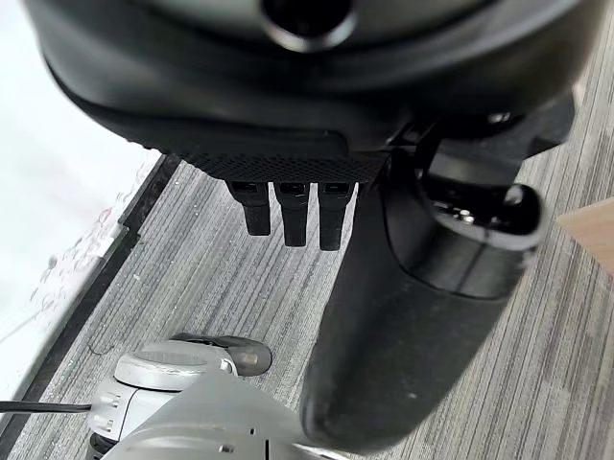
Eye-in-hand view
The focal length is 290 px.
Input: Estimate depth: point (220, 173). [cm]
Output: 8.2 cm
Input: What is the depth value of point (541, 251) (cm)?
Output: 65.2 cm
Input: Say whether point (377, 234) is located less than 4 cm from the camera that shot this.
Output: no
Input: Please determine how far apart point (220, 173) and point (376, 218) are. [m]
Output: 0.046 m
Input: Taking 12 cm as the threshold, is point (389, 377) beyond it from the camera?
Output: no
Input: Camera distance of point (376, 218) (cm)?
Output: 6.5 cm
